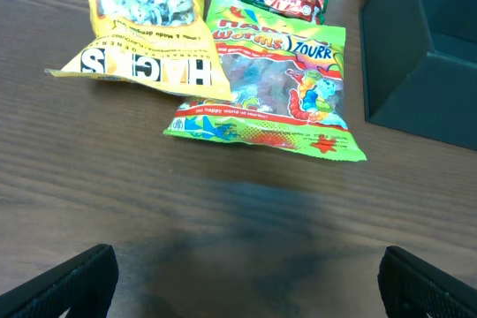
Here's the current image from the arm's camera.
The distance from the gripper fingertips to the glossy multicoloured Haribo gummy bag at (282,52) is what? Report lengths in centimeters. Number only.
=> 20.6
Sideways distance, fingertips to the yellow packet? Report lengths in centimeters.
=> left: 6.9
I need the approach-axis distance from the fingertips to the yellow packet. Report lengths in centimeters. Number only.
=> 15.3
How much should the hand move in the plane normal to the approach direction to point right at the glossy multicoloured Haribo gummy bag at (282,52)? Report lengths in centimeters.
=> right: 3.2 and up: 4.6
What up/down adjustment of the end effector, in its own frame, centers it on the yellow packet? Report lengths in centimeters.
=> up: 5.2
